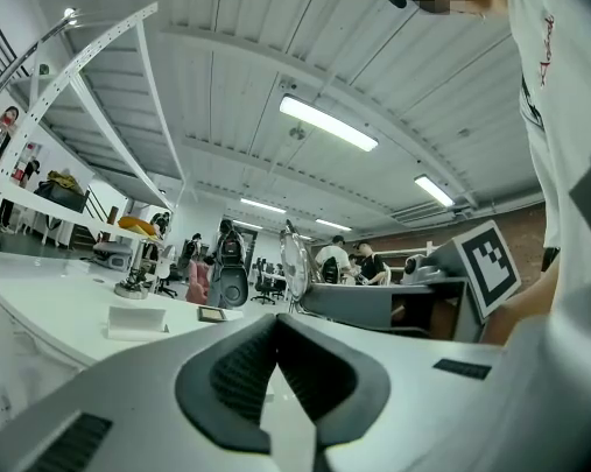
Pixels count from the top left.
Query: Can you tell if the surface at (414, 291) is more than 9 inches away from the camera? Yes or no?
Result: no
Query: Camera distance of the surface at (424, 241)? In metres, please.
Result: About 4.187 metres.
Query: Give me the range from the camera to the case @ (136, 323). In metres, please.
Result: It's 0.334 metres away.
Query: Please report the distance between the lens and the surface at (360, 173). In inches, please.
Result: The depth is 120.3 inches.
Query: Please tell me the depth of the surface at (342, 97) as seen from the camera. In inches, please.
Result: 57.1 inches from the camera.
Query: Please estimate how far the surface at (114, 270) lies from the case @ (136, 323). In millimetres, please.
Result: Close to 1459 millimetres.
